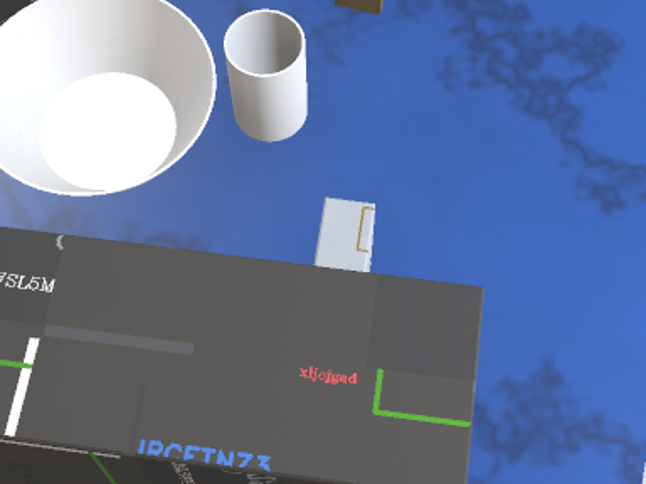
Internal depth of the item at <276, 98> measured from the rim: 0.046 m
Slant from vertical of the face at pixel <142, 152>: 90°
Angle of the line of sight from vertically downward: 25°
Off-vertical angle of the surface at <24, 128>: 30°
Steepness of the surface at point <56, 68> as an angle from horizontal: 60°
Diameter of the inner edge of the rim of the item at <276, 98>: 0.031 m
